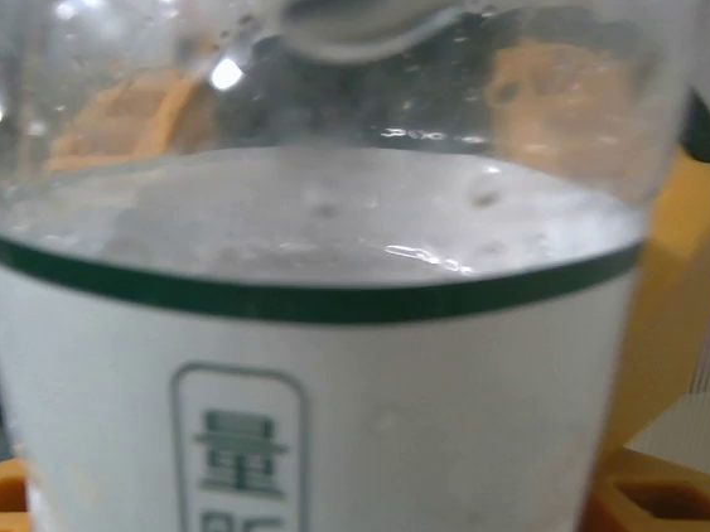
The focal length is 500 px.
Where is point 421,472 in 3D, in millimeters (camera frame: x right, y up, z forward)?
(6, -20, 47)

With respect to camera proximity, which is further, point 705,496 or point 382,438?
point 705,496

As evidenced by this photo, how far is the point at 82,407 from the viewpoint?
0.047 metres

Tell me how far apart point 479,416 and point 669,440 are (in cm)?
50.3

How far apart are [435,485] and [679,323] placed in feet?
0.115

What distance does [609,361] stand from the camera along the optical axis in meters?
0.053

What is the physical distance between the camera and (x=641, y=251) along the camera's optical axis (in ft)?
0.169

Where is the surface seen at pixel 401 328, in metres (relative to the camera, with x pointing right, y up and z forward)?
(0.004, -0.005, 0.044)

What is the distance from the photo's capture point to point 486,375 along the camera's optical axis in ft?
0.149

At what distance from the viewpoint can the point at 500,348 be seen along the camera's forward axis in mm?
45

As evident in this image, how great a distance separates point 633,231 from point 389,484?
0.119 ft

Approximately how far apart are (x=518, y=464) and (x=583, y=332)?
1.5cm

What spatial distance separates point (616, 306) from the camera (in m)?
0.050

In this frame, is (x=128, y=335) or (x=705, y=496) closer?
(x=128, y=335)

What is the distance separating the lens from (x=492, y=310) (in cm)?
4.5

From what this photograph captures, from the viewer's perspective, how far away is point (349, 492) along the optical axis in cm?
4.6

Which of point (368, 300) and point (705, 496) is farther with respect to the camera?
point (705, 496)

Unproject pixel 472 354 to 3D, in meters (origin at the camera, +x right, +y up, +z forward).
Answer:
(0.011, -0.008, 0.045)

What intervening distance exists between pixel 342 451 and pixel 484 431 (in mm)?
14

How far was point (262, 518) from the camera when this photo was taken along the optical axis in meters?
0.048
